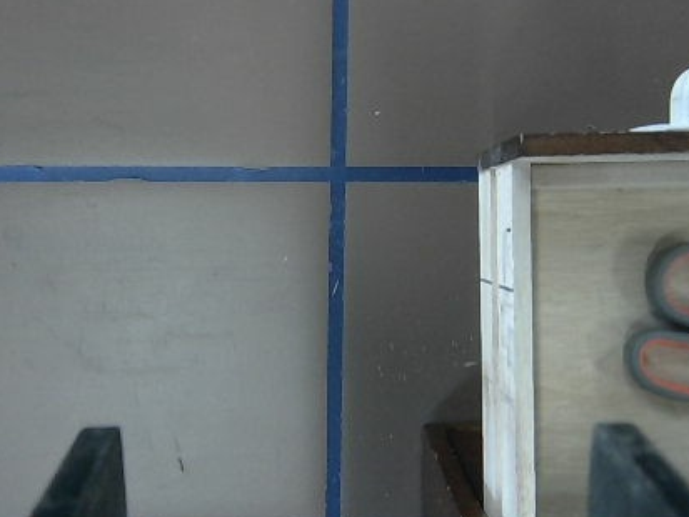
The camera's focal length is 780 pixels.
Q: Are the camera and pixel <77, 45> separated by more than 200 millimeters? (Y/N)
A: Y
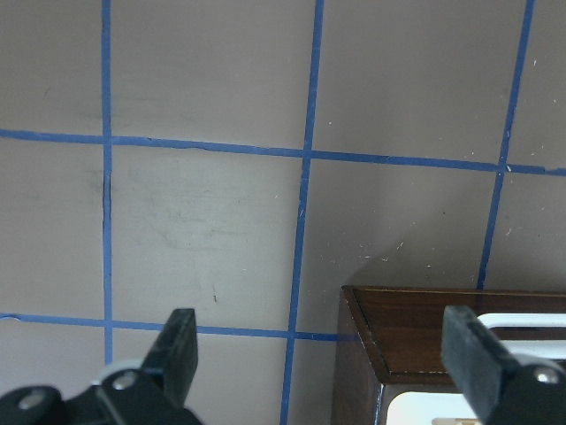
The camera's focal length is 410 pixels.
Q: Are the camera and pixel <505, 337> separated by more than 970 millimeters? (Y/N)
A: N
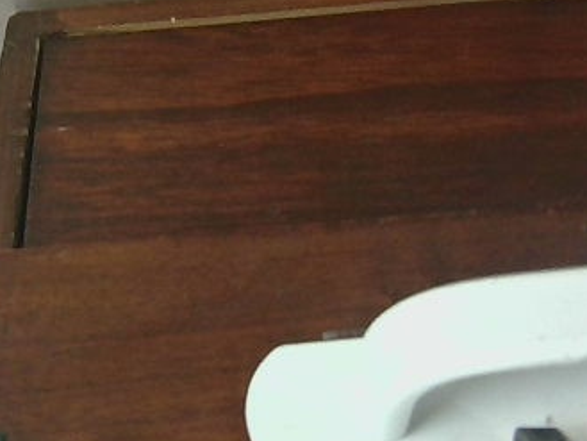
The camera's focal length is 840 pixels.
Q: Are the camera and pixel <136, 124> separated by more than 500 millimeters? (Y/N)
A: N
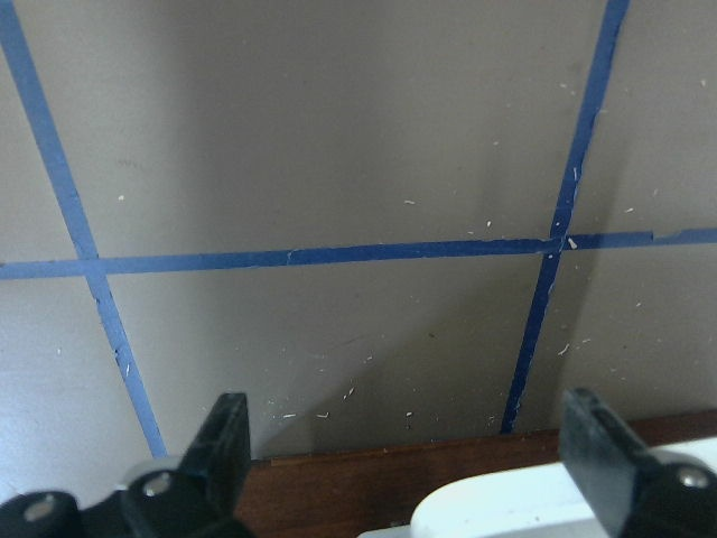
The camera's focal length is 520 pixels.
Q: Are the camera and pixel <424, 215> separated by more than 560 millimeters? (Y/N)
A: N
